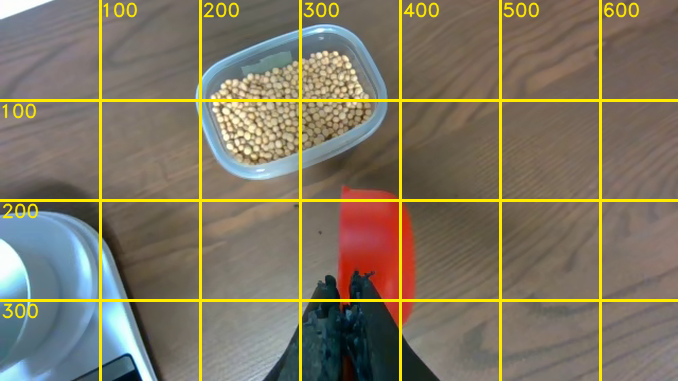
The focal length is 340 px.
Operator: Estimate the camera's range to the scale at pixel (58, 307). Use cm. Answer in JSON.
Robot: {"answer_cm": 28.0}
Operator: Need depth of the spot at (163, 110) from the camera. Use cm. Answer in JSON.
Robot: {"answer_cm": 37.1}
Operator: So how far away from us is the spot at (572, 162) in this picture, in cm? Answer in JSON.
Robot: {"answer_cm": 37.0}
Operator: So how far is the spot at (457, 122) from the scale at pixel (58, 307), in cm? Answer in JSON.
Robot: {"answer_cm": 41.2}
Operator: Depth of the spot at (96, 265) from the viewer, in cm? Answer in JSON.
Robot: {"answer_cm": 30.6}
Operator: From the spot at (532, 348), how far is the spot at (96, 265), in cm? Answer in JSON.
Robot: {"answer_cm": 40.9}
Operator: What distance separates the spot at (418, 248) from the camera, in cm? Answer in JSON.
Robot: {"answer_cm": 34.3}
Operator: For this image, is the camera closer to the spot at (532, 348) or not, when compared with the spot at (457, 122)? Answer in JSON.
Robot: {"answer": true}
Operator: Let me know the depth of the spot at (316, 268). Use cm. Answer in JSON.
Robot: {"answer_cm": 33.6}
